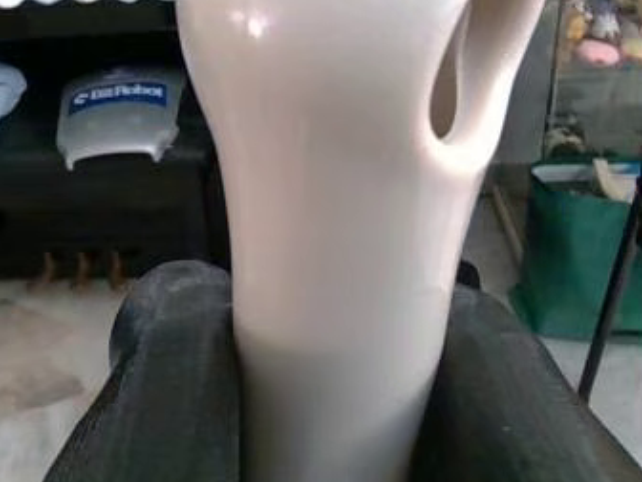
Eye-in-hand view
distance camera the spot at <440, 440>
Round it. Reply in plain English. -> The spot at <440, 440> sits about 3 inches away.
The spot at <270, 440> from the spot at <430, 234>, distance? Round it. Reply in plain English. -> Straight line: 1 inch.
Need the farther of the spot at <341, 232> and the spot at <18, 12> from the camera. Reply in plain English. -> The spot at <18, 12> is further away.
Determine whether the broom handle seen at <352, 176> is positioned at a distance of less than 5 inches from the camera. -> yep
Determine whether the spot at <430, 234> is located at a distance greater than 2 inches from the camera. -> yep
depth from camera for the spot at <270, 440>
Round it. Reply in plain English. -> That's 3 inches.
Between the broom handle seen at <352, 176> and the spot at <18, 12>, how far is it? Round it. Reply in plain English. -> Best guess: 42 inches.
